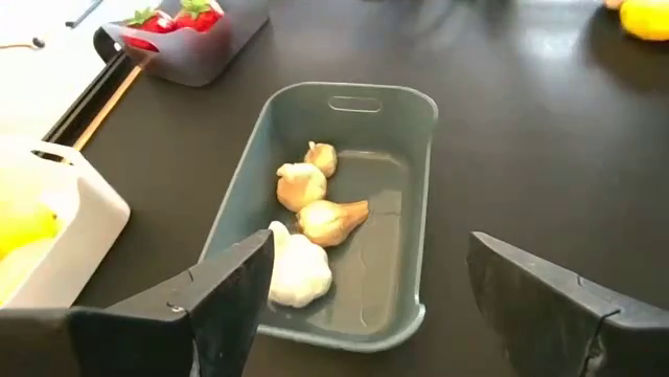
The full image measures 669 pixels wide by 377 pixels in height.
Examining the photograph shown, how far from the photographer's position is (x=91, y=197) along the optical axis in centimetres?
28.9

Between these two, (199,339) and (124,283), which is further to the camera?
(124,283)

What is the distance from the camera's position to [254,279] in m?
0.09

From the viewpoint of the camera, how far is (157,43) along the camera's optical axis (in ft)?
1.28

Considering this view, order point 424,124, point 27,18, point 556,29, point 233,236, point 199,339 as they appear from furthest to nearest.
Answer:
point 27,18, point 556,29, point 424,124, point 233,236, point 199,339

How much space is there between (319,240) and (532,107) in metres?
0.27

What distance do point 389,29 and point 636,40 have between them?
0.942 feet

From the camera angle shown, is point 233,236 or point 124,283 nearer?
point 233,236

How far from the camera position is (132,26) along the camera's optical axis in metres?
0.41

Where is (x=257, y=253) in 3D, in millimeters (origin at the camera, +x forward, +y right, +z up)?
(94, -22, -17)

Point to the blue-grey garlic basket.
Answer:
(413, 211)

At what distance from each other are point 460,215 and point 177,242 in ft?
0.87

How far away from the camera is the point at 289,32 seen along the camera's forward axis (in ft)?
1.56

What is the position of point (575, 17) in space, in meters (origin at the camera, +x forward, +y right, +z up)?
(0.423, 0.300, 0.221)

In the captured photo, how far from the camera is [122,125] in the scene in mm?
418

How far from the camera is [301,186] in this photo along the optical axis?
28.9cm

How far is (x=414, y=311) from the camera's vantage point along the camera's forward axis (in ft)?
0.67

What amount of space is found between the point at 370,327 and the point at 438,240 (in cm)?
9.4
